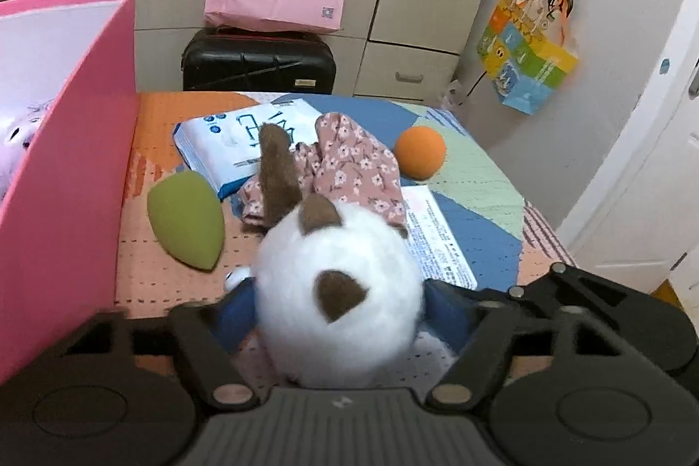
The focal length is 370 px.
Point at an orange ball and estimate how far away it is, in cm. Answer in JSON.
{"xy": [419, 146], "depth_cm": 27.3}
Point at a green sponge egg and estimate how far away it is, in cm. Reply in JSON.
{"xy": [188, 228], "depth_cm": 17.4}
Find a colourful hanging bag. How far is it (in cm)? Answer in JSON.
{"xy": [526, 60], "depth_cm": 71.8}
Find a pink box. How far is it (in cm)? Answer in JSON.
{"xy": [75, 170], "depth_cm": 11.3}
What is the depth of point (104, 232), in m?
0.154
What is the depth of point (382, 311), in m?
0.124
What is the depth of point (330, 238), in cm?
13.2
